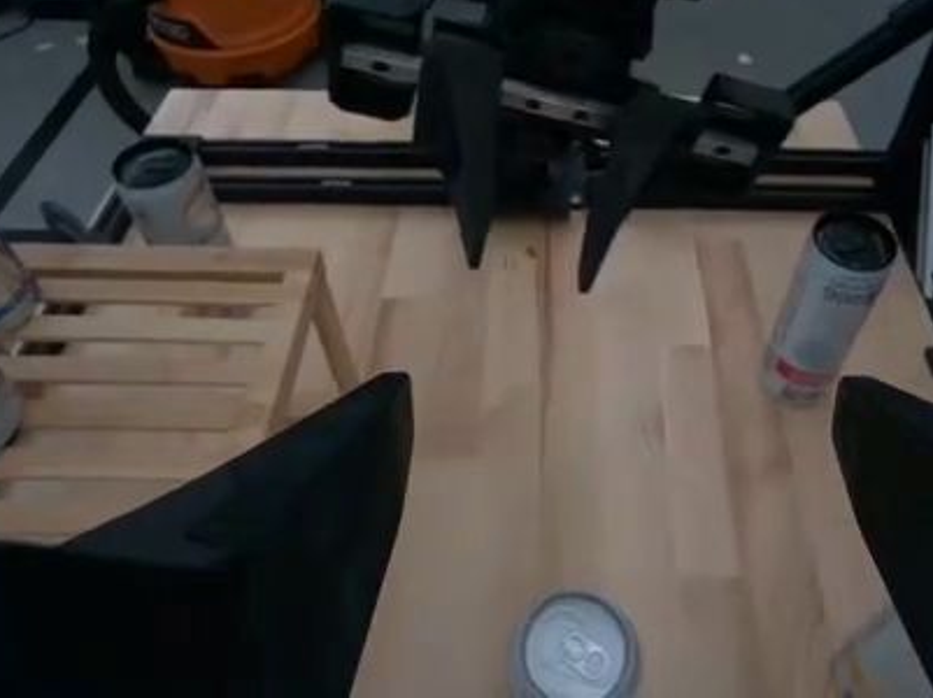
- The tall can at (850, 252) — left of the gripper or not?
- nope
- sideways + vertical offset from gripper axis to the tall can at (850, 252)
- Go 17.0 cm right and 8.8 cm down.
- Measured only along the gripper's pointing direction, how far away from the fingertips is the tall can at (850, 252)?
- 36.6 cm or so.
